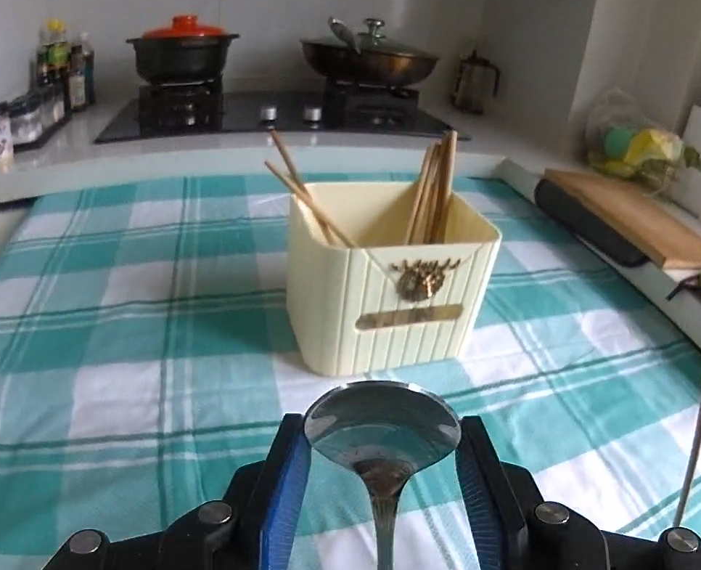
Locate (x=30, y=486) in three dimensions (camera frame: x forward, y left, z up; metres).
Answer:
(0.242, 0.239, -0.141)

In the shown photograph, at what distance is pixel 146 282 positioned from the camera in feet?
1.52

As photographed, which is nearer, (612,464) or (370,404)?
(370,404)

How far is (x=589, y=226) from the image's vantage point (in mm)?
632

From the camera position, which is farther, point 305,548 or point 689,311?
point 689,311

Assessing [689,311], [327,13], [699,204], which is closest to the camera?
[689,311]

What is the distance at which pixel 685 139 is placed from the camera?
788 mm

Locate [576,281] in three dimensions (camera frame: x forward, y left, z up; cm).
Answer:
(56.5, -31.1, 0.8)

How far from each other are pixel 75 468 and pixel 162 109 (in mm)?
768

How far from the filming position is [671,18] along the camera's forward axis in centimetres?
73.1

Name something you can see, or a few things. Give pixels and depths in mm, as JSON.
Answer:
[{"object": "steel spoon", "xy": [382, 436], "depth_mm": 125}, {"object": "cream utensil holder", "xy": [392, 291], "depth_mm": 342}, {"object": "teal checked tablecloth", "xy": [94, 356], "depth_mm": 360}]

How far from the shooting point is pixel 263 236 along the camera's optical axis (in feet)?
1.87

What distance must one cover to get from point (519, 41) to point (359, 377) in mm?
1112

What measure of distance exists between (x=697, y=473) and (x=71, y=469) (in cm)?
53.6

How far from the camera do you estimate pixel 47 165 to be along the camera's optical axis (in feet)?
1.99

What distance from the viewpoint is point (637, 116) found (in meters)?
0.83

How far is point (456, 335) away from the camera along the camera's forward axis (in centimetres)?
39.6

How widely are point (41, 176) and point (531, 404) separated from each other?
30.54 inches
